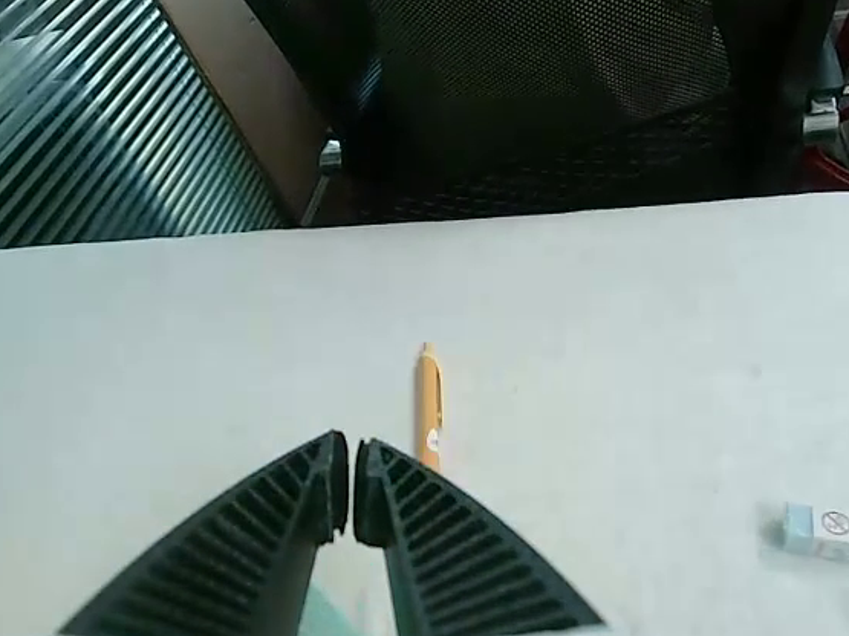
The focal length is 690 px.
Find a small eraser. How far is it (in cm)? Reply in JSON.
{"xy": [817, 529], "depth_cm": 27.7}
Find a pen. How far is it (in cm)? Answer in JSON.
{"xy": [429, 373], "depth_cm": 39.3}
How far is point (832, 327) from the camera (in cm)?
35.2
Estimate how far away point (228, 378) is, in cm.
44.0
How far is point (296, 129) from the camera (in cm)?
128.5
